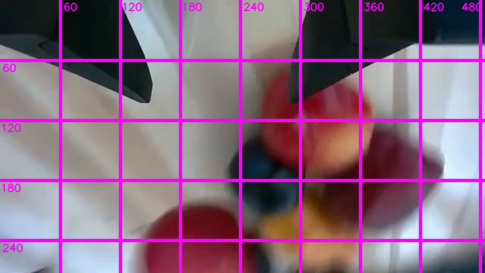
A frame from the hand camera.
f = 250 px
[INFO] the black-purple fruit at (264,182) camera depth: 16 cm
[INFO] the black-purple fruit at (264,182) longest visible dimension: 5 cm
